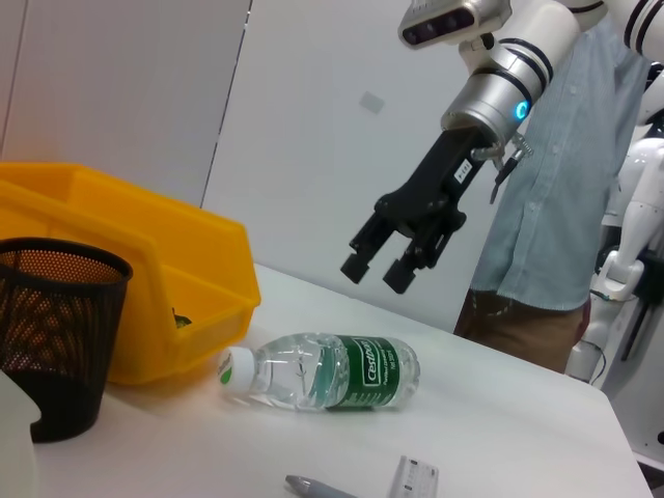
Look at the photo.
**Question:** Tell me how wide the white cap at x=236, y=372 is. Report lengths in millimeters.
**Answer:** It's about 29 millimeters across.

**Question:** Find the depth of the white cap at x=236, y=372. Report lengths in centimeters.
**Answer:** It's about 47.4 centimeters away.

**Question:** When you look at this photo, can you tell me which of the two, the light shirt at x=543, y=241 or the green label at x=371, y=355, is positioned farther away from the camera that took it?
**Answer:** The light shirt sits farther back.

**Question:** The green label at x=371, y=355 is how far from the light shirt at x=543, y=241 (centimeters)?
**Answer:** That's roughly 57.0 centimeters.

